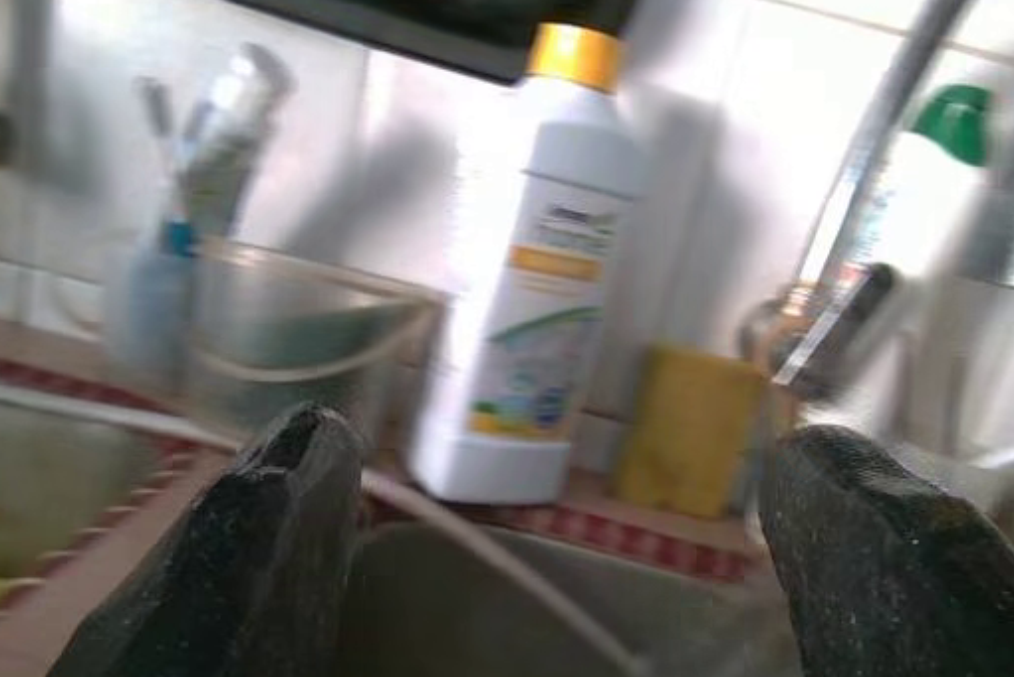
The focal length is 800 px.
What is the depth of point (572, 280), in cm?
37.3
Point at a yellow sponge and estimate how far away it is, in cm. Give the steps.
Location: (699, 398)
Edges: (668, 506), (710, 355)
Apparent size = √((710 − 668)² + (506 − 355)²) = 157 px
Real size ≈ 8.9 cm
Depth = focal length × real size / apparent size = 800 × 8.9 / 157 = 45.4 cm
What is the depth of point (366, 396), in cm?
38.6
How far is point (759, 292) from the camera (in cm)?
45.4
